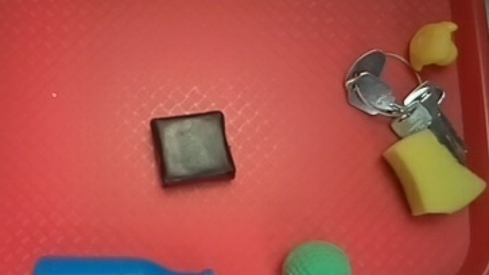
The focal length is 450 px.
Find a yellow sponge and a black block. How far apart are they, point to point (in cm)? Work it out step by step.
Yellow sponge: at (430, 173), depth ~ 28.2 cm
Black block: at (191, 147), depth ~ 28.4 cm
Gap in the image plane ~ 15.5 cm
Depth gap = 28.4 - 28.2 = 0.2 cm
Total distance = sqrt(gap in the image plane**2 + depth gap**2) = sqrt(15.5**2 + 0.2**2) = 15.5 cm
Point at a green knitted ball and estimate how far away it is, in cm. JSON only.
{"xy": [317, 272], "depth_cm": 26.9}
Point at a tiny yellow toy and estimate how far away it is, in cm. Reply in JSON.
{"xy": [433, 45], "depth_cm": 29.1}
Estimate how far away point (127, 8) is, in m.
0.302
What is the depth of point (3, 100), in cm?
29.5
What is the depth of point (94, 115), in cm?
29.6
